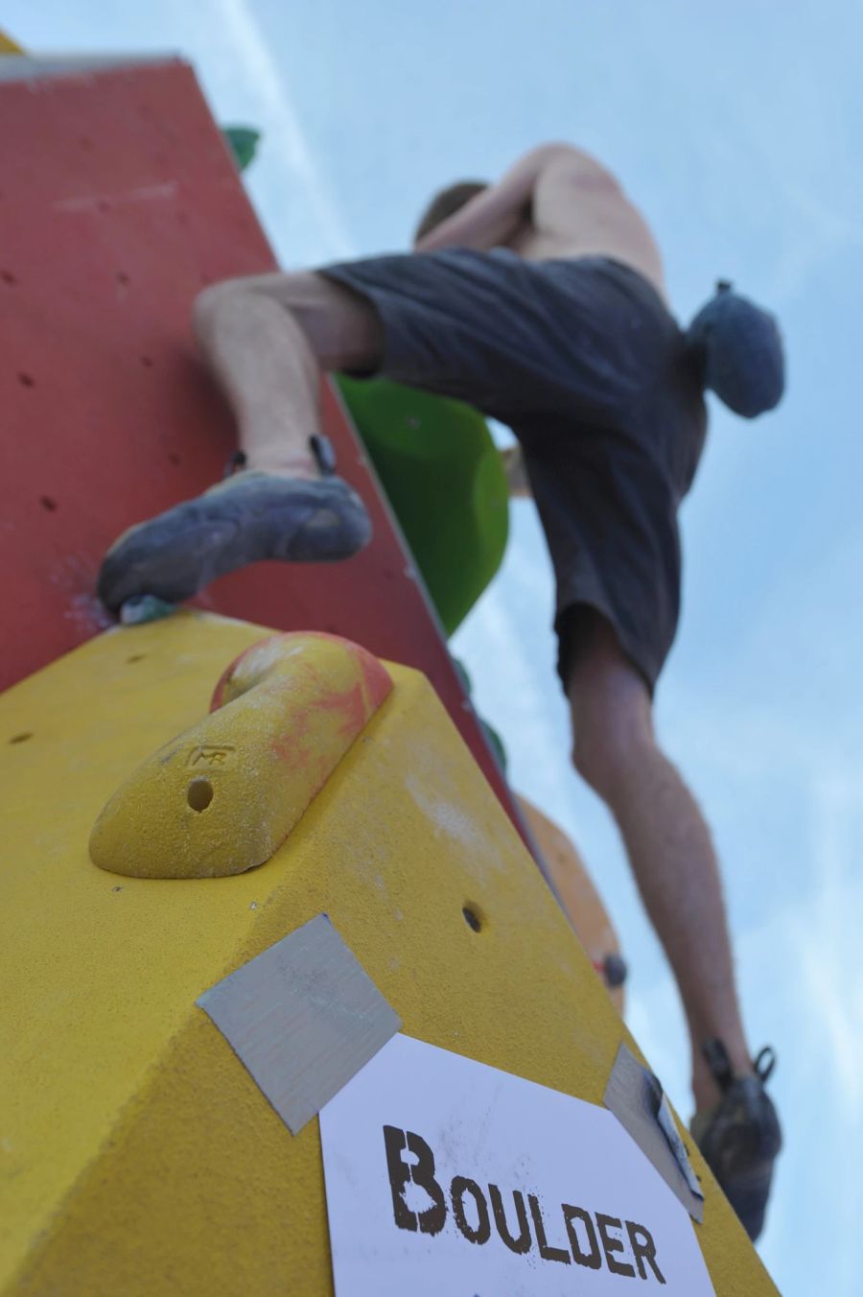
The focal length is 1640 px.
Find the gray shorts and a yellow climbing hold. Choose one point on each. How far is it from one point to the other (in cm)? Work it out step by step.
Gray shorts: pixel (564, 412), depth ≈ 185.7 cm
Yellow climbing hold: pixel (243, 763), depth ≈ 97.3 cm
Difference in the image plane ≈ 42.7 cm
Depth difference = 185.7 - 97.3 = 88.4 cm
Straight-line distance = √(difference in the image plane² + depth difference²) = √(42.7² + 88.4²) = 98.2 cm
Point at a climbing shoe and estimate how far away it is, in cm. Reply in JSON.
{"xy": [233, 536], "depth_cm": 138.0}
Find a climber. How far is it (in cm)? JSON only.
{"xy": [596, 486], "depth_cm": 188.2}
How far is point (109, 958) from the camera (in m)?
0.909
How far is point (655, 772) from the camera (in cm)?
166.0
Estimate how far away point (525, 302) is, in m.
1.768
